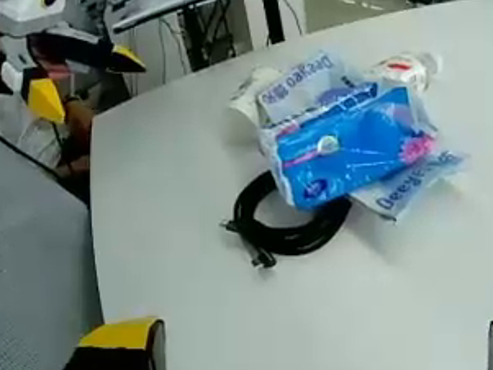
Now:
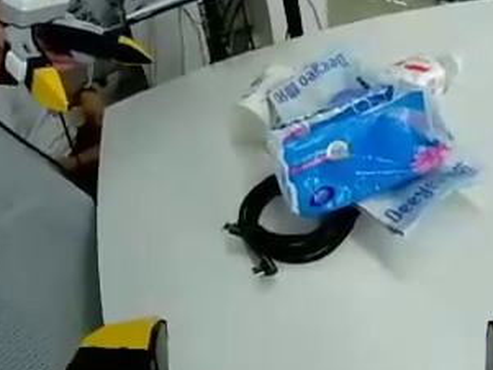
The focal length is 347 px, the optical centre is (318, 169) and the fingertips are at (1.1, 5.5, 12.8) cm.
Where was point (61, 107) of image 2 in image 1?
[56, 116]
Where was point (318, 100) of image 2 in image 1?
[306, 100]
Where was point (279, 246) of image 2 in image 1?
[275, 239]
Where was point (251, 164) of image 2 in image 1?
[243, 164]
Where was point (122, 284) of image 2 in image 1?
[119, 283]
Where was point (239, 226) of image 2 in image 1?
[235, 223]
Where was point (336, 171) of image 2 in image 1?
[328, 164]
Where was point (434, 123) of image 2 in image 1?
[418, 117]
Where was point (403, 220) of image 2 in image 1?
[394, 207]
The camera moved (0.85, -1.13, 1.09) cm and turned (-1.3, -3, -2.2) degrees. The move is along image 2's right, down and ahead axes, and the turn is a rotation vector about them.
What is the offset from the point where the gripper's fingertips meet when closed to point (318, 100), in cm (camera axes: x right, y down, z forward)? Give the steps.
Match in image 1: (306, 100)
Lens distortion: small
Without the rotation = (306, 100) rotated by (1.3, 3, 2.2) degrees = (327, 92)
Disparity in x = 327 − 318 = 9 px, too small to triangulate
Estimated depth ≈ 35.3 cm
Right of the camera = (x − centre x) × depth / focal length = (318 − 318) × 35.3 / 347 = 0.0 cm
Down from the camera = (y − centre y) × depth / focal length = (100 − 169) × 35.3 / 347 = -7.0 cm
From the fingertips = (right, down, depth) − fingertips = (0.0, -7.0, 35.3) − (1.1, 5.5, 12.8) = (-1.1, -12.5, 22.5) cm
Between the fingers? no
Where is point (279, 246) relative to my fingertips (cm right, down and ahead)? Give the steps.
Match in image 1: (275, 239)
Lens distortion: small
Without the rotation = (275, 239) rotated by (1.3, 3, 2.2) degrees = (291, 229)
Disparity in y = 229 − 246 = -17 px
Pixels from centre = 229 − 169 = 60 px
Depth = (focal length × move down − pixels from centre × move ahead) / disparity = (347 × (-1.13) − 60 × 1.09) / (-17) = (-392.11 − 65.4) / (-17) = -457.51 / (-17) = 26.9 cm
Right of the camera ≈ -3.1 cm
Down from the camera ≈ 6.1 cm
From the fingertips = (right, down, depth) − fingertips = (-3.1, 6.1, 26.9) − (1.1, 5.5, 12.8) = (-4.2, 0.6, 14.1) cm
Between the fingers? no
